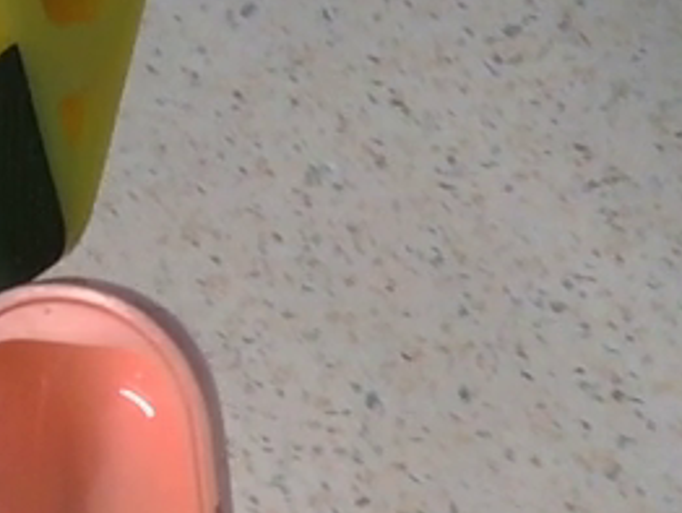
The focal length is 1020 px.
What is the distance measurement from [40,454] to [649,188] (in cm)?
24.7

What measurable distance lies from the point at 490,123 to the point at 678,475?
113 mm

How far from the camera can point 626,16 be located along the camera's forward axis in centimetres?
31.3

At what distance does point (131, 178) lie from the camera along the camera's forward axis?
0.336m

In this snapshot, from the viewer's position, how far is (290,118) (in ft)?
1.079

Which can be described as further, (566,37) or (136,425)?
(566,37)

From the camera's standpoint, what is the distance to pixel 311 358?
306 mm

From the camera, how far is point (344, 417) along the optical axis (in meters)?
0.298

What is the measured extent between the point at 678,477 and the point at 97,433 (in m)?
0.229

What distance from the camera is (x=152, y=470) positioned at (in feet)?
0.251

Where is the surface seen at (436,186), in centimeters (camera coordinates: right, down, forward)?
(2.7, -2.0, 31.2)

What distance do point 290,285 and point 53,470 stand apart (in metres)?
0.236

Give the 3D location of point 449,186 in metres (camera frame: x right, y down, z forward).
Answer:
(0.031, -0.020, 0.311)

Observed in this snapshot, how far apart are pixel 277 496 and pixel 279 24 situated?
15.1 centimetres

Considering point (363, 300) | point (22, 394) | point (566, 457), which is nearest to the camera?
point (22, 394)

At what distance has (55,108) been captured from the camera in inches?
4.01

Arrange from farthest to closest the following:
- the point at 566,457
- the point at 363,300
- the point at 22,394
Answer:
1. the point at 363,300
2. the point at 566,457
3. the point at 22,394

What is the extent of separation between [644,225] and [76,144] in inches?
8.67

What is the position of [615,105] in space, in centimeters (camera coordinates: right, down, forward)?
(7.7, -4.2, 30.6)

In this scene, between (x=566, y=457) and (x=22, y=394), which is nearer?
(x=22, y=394)

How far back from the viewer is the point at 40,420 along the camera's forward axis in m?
0.077

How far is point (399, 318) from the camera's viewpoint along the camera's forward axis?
303 millimetres
